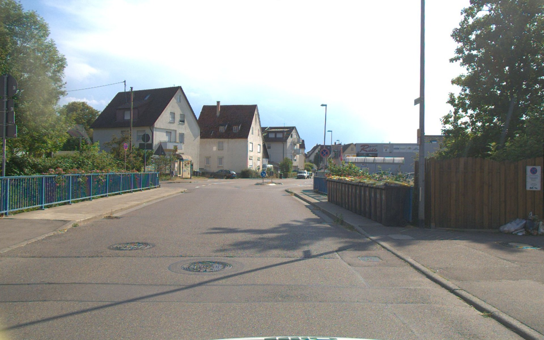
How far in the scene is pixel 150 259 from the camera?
25.8 ft

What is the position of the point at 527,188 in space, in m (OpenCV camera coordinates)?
(6.53, 0.52, 11.89)

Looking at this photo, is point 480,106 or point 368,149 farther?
point 368,149

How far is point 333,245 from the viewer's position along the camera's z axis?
9.50 m

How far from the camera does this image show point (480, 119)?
83.1 feet

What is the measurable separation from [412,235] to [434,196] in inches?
73.9

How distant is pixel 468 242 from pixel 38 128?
23700 mm

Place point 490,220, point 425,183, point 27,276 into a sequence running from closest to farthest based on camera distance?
point 27,276 < point 490,220 < point 425,183

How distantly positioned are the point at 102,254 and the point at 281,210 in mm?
9315

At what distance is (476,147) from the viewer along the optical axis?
22148mm

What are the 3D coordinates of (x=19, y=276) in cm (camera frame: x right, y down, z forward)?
(-380, 154, 677)

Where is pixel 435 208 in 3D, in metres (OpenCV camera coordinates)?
(4.19, 1.04, 12.07)

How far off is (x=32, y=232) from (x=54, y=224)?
2.94ft

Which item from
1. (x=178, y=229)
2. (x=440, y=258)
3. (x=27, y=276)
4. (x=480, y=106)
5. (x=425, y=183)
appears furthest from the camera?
(x=480, y=106)

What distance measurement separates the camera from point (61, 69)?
2653 centimetres

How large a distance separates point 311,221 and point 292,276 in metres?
7.35

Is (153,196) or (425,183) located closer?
(425,183)

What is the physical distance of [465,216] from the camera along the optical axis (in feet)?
39.6

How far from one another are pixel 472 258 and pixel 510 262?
23.4 inches

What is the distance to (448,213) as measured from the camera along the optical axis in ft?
39.6

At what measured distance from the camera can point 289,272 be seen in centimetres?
705

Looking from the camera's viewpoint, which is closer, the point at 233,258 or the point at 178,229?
the point at 233,258

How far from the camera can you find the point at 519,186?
11930 millimetres
